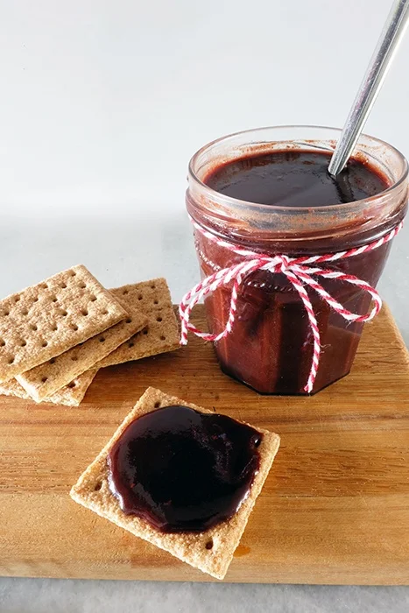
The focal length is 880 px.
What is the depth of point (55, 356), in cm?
37.7
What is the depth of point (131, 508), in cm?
31.9
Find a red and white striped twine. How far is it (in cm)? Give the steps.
Position in the image: (294, 278)
Edge pixels: (182, 299), (368, 283)
Size in pixels = sqrt((368 - 182)^2 + (299 - 283)^2) = 187 px
True size: about 6.7 cm
Distance from the camera = focal length * true size / size in pixels = 880 * 6.7 / 187 = 31.5 cm
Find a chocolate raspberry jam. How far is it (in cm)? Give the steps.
Position in the image: (183, 468)
Edge pixels: (109, 477), (258, 458)
Size in pixels = sqrt((258 - 109)^2 + (477 - 458)^2) = 150 px
True size: about 5.6 cm
Distance from the camera = focal length * true size / size in pixels = 880 * 5.6 / 150 = 32.9 cm
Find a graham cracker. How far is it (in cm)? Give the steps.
Position in the image: (179, 543)
Edge pixels: (91, 464), (243, 529)
Size in pixels = sqrt((243 - 91)^2 + (529 - 464)^2) = 165 px
True size: about 5.9 cm
Distance from the camera = focal length * true size / size in pixels = 880 * 5.9 / 165 = 31.5 cm
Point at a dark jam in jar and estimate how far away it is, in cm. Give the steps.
Position in the image: (271, 296)
Edge pixels: (278, 392), (301, 151)
Size in pixels = sqrt((301 - 278)^2 + (392 - 151)^2) = 242 px
True size: about 9.5 cm
Distance from the camera = focal length * true size / size in pixels = 880 * 9.5 / 242 = 34.5 cm
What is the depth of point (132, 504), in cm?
31.9
